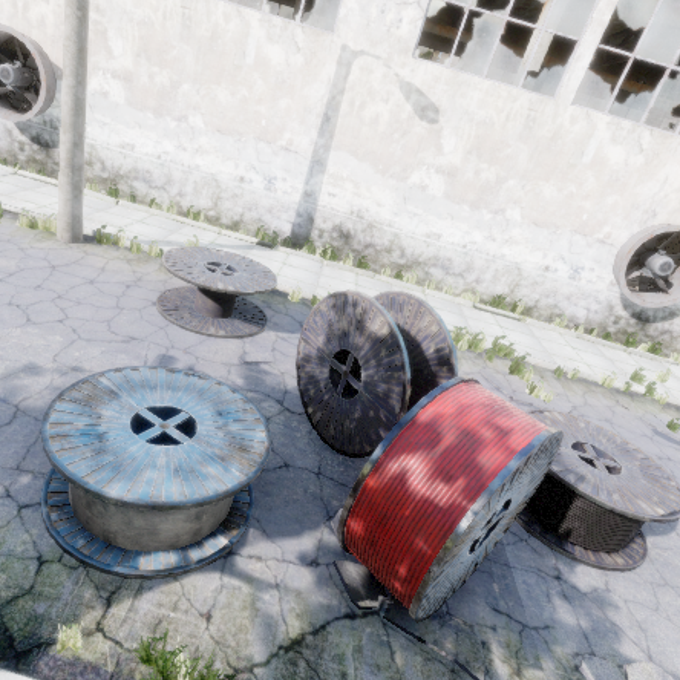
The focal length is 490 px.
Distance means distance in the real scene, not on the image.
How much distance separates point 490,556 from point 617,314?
11.8 meters

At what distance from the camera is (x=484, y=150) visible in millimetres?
13379

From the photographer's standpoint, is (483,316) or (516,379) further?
(483,316)

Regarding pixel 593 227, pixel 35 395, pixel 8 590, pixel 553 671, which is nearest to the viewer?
pixel 8 590

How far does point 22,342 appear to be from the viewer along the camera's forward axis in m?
6.50

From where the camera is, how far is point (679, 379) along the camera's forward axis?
545 inches

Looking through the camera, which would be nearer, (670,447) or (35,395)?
(35,395)

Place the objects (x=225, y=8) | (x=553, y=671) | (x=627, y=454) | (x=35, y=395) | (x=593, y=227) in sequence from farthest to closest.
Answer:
(x=593, y=227), (x=225, y=8), (x=627, y=454), (x=35, y=395), (x=553, y=671)

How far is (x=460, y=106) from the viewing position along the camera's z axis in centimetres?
1299

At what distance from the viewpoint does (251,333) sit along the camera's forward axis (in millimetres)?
8711

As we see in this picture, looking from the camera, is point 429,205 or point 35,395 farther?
point 429,205

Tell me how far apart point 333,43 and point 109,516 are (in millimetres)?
12401

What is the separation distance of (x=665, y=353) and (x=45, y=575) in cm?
1682

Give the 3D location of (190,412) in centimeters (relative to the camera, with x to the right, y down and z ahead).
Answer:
(-153, 74, 484)

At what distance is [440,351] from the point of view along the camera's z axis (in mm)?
6090

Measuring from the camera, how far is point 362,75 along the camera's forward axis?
12.8 m

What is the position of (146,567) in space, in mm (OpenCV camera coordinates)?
(-1703, 1993, 4077)

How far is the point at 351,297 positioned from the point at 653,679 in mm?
4804

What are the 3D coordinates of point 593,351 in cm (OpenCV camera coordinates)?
(679, 34, 1387)

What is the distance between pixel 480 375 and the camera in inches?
398

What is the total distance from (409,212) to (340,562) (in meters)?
11.1

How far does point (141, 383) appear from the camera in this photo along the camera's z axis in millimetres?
5027

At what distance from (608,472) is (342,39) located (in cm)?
1138
